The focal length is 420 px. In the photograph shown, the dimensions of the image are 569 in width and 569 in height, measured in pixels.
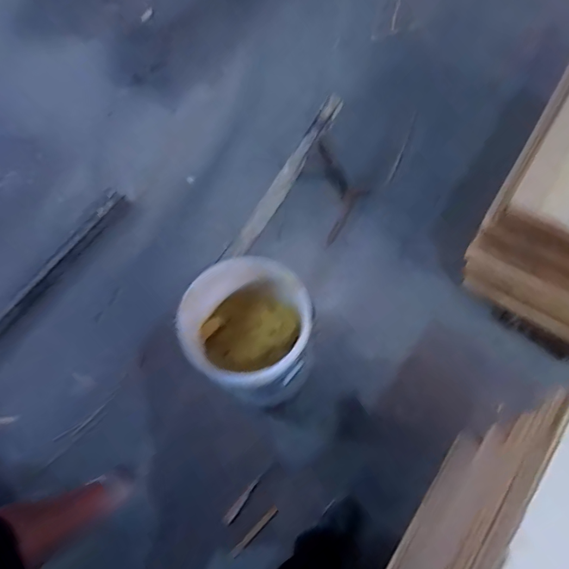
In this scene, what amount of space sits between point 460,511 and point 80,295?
5.893 feet

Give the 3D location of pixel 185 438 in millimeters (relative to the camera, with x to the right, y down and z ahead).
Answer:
(-355, 553, 1510)

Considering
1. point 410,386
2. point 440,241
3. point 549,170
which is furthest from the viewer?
point 440,241

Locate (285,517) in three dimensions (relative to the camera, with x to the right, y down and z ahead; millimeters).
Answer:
(4, 803, 1451)

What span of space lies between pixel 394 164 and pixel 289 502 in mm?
1620

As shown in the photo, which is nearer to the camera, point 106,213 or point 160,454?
point 160,454

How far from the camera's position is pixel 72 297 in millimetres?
2015

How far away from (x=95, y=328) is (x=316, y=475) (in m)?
1.224

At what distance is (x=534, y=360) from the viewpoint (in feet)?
4.918

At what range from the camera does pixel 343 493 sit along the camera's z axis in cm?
142.0

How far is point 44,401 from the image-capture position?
195.0cm

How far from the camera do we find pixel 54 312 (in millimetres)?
2032

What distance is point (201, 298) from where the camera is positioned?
1.199 meters

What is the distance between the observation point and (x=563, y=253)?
1247 mm

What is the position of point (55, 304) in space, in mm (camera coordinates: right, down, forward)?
(-1104, 97, 2029)

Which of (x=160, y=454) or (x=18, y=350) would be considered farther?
(x=18, y=350)

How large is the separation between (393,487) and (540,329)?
788 mm

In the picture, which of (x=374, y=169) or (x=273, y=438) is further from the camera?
(x=374, y=169)

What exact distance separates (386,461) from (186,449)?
0.703 metres

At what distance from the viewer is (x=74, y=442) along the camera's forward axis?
1720 mm

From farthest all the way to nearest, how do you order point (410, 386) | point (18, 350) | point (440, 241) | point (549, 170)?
point (18, 350), point (440, 241), point (410, 386), point (549, 170)

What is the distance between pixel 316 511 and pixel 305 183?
4.507ft

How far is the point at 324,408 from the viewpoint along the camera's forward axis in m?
1.570
